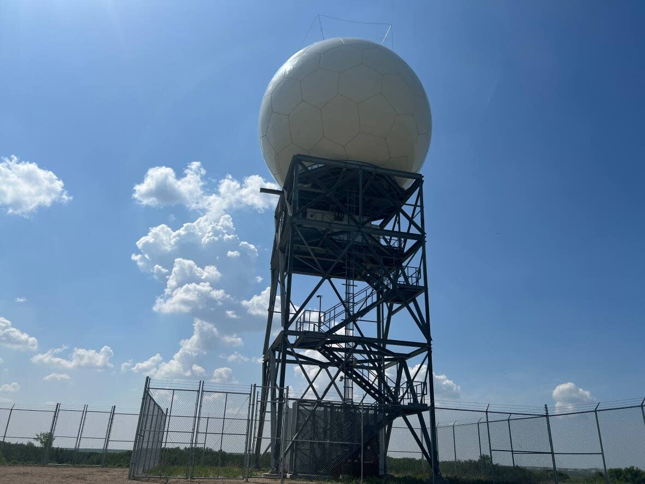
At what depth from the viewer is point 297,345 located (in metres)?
20.0

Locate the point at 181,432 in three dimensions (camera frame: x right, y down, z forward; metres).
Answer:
(-3.83, 5.15, 14.00)

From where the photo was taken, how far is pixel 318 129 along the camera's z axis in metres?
20.3

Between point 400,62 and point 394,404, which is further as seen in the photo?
point 400,62

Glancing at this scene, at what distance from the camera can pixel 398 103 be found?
2077 centimetres

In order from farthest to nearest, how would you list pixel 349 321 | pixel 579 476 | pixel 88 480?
pixel 349 321 → pixel 579 476 → pixel 88 480

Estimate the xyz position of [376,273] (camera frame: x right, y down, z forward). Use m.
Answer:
(2.31, 1.34, 22.20)

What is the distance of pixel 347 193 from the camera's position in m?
21.5

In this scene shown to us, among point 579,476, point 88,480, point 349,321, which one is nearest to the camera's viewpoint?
point 88,480

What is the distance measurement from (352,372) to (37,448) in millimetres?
13217

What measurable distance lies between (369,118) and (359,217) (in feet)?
12.8

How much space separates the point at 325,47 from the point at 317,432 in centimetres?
1483

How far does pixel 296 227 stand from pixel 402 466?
13.1m

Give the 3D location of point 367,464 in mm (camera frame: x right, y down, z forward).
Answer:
(1535, 7645, 17812)

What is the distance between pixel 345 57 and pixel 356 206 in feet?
20.1

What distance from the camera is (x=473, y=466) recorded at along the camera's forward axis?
1927 centimetres

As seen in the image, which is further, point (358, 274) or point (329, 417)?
point (358, 274)

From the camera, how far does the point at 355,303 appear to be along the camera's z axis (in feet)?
66.9

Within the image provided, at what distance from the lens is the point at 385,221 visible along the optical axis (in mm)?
23469

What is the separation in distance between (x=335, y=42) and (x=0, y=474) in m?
18.5

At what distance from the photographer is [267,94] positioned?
73.1 ft

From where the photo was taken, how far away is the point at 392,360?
68.5 ft

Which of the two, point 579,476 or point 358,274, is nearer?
point 579,476
